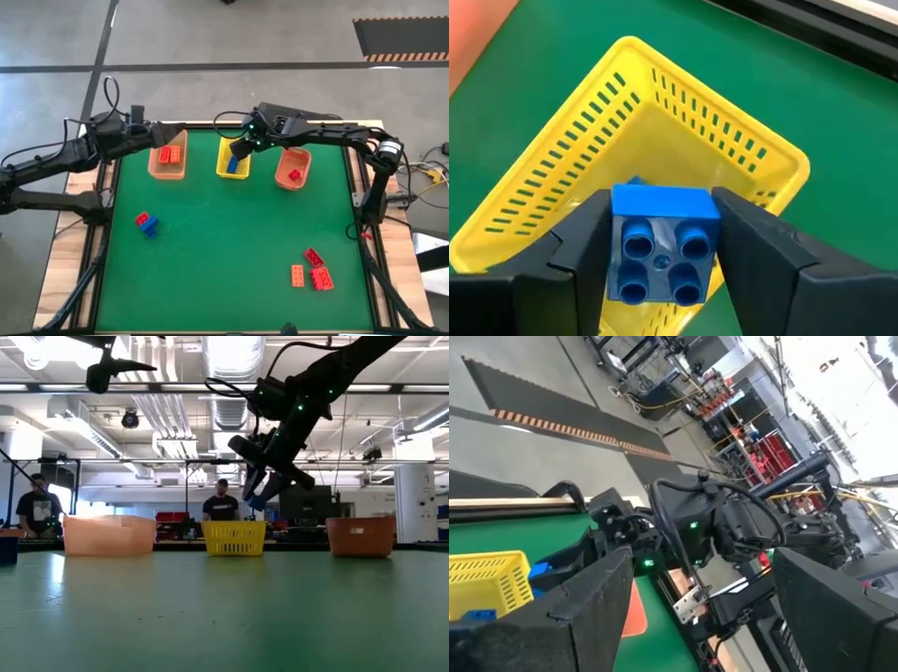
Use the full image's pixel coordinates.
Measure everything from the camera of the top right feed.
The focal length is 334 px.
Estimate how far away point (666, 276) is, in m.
0.10
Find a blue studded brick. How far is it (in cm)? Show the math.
Location: (663, 242)
Endpoints: (659, 302), (667, 187)
Span in the image = √((667 - 659)² + (302 - 187)²) = 115 px
Actual span ≈ 3.4 cm
Distance = focal length × actual span / span in the image = 334 × 3.4 / 115 = 9.9 cm
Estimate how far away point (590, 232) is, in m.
0.07
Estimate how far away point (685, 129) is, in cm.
21.5
